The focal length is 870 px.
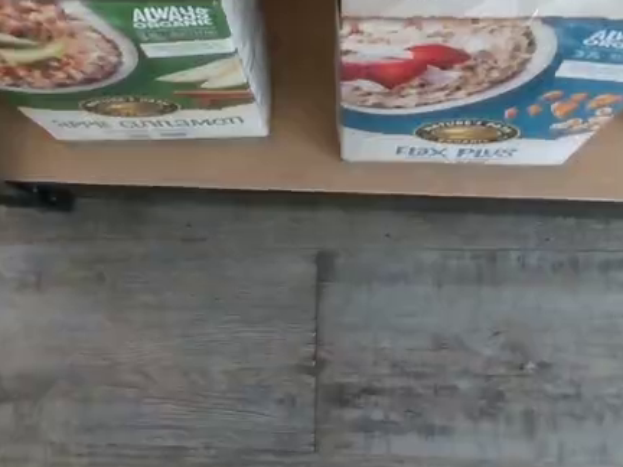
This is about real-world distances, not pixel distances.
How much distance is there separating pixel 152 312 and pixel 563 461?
0.281 m

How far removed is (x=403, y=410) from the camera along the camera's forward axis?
56.7cm

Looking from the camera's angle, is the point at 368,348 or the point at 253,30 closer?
the point at 253,30

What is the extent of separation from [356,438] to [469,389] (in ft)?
0.259

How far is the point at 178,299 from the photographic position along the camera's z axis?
0.584 m

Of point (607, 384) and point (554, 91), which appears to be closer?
point (554, 91)

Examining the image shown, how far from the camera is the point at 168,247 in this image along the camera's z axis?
588 mm

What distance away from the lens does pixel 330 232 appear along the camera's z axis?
1.906 ft

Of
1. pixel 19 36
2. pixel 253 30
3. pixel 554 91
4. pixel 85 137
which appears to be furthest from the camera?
pixel 85 137

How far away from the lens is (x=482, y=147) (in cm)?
44.5

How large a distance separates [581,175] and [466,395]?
0.526ft

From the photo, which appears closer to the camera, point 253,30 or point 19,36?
point 19,36

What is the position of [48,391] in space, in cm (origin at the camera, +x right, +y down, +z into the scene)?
(-17.7, 10.6, 58.3)

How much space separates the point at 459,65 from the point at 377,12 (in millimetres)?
56

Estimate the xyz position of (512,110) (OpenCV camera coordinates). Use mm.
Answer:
(90, -55, 391)

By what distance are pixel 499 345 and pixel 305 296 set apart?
0.129 meters

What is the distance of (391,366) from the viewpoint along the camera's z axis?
0.570 m

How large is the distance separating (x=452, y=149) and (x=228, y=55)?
0.142 m

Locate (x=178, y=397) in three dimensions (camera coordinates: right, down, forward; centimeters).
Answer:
(-8.9, 10.8, 57.7)

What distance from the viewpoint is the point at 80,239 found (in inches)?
23.30

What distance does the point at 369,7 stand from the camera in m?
0.305

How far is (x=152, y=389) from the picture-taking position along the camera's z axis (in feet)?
1.899

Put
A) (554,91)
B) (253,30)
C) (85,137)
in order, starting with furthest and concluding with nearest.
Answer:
(85,137)
(253,30)
(554,91)
